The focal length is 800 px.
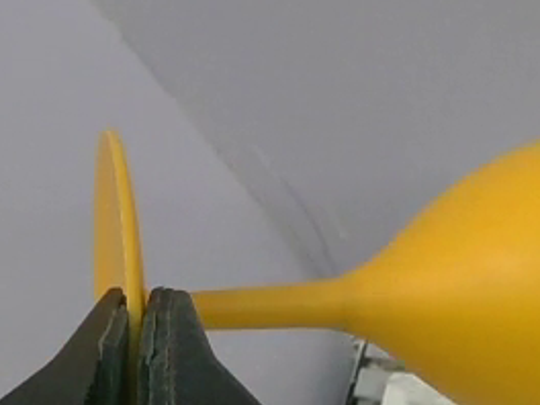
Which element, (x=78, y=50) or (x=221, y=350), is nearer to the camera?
(x=78, y=50)

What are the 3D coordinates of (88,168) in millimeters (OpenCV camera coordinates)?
(-84, -16, 368)

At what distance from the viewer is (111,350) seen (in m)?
0.107

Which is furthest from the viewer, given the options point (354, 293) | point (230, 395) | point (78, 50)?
point (78, 50)

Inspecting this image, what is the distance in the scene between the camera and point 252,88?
0.402 meters

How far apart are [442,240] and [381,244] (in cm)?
34.2

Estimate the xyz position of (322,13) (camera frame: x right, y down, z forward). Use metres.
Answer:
(0.021, -0.080, 0.344)

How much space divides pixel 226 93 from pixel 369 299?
0.871ft

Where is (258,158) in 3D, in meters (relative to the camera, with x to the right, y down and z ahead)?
(-0.007, -0.025, 0.456)

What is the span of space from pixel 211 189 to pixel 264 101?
0.069 metres

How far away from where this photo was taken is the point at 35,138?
34.0 centimetres

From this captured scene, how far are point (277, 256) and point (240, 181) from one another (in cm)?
6.4

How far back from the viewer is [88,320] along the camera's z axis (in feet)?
0.401

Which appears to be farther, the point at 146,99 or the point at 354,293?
the point at 146,99

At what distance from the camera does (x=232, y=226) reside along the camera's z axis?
1.544 feet

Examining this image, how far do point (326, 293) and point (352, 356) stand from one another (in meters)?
0.439

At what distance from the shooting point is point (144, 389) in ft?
0.315

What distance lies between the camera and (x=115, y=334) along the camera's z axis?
0.374 ft

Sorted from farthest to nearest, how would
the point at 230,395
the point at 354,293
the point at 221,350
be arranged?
the point at 221,350, the point at 354,293, the point at 230,395

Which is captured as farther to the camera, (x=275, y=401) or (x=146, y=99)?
(x=275, y=401)

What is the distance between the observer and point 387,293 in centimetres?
15.9

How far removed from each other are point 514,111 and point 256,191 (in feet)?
0.552

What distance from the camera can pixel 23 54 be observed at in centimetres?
33.5
